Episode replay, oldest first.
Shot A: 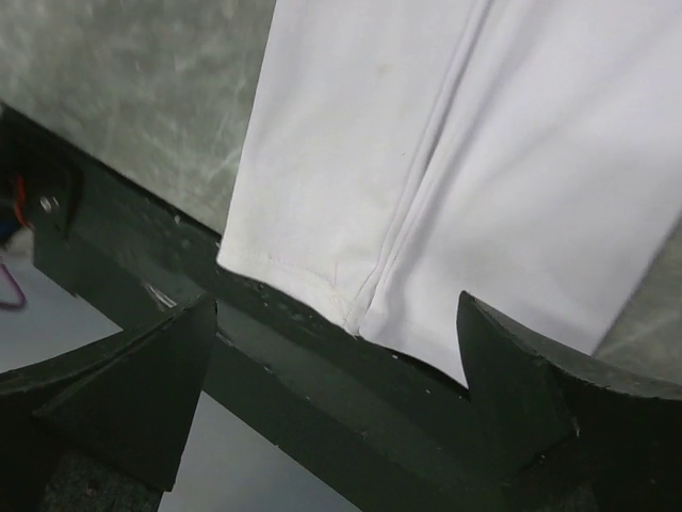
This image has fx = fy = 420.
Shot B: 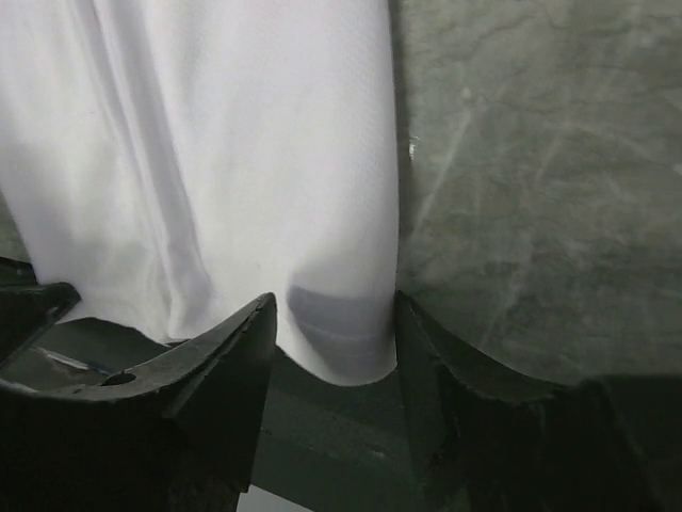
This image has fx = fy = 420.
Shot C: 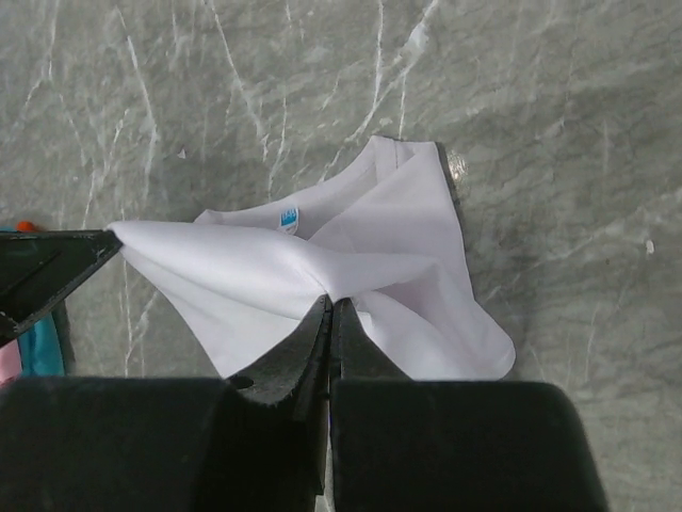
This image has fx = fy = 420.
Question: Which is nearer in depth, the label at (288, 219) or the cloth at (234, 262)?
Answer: the cloth

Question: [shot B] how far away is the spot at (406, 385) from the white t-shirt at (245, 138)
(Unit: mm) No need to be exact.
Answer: 96 mm

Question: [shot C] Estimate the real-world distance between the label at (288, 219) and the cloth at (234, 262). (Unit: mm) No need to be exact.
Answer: 148 mm

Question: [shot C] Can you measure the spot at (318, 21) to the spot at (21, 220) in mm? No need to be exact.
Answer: 489 mm

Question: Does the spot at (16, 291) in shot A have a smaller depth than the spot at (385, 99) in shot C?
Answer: no

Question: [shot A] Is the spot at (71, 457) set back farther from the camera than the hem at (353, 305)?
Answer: no

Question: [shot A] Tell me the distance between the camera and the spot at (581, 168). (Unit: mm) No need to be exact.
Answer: 187 mm

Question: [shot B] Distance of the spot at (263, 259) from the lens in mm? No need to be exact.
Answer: 160 mm

